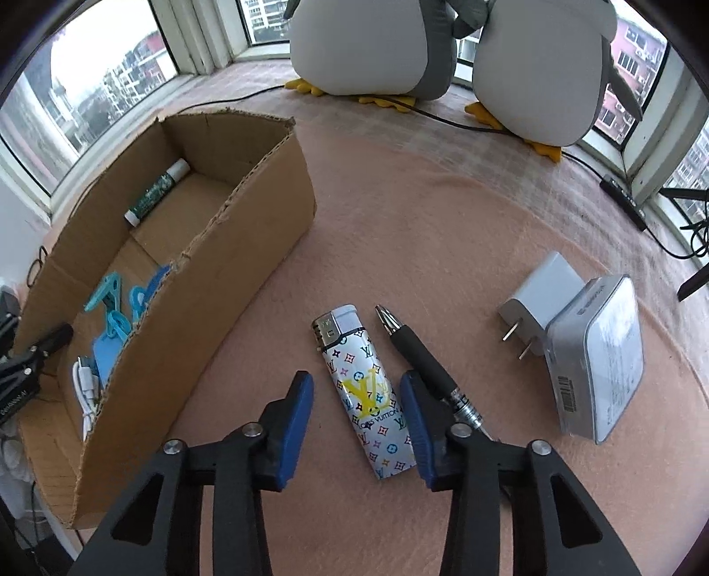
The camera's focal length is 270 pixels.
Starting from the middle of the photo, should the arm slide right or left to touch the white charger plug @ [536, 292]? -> right
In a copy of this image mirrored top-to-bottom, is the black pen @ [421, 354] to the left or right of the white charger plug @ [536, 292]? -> left
